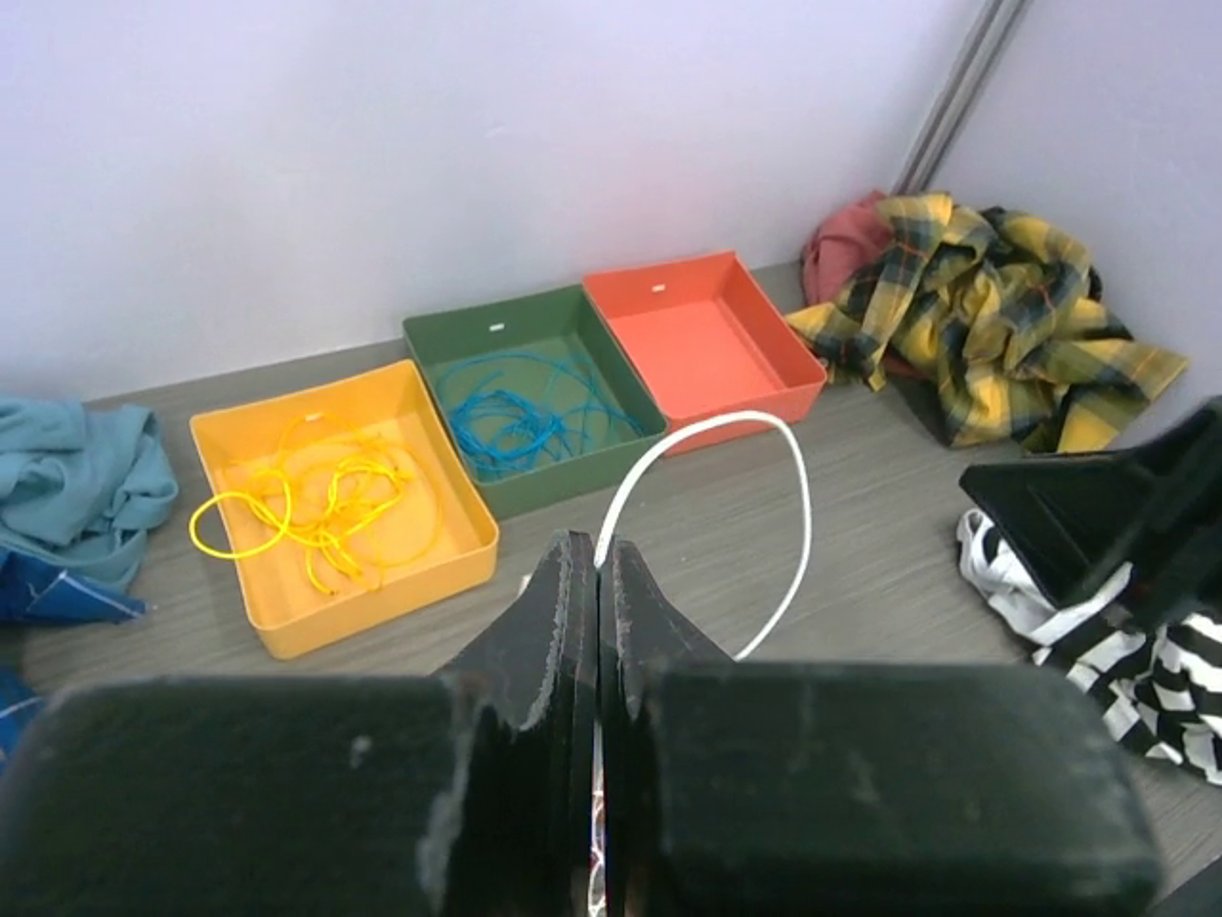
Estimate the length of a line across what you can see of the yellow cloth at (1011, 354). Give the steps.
Real size ≈ 27.6 cm
Edges: (884, 255), (1114, 435)
Apparent size = √((1114 - 884)² + (435 - 255)²) = 292 px
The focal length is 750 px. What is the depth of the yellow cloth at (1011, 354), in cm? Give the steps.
Distance from the camera = focal length · real size / apparent size = 750 · 27.6 / 292 = 70.9 cm
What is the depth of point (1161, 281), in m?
0.678
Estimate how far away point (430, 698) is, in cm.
3.3
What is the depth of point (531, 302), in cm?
73.2
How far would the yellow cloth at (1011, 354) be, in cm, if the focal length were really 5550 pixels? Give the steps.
Distance from the camera = focal length · real size / apparent size = 5550 · 27.6 / 292 = 524.6 cm
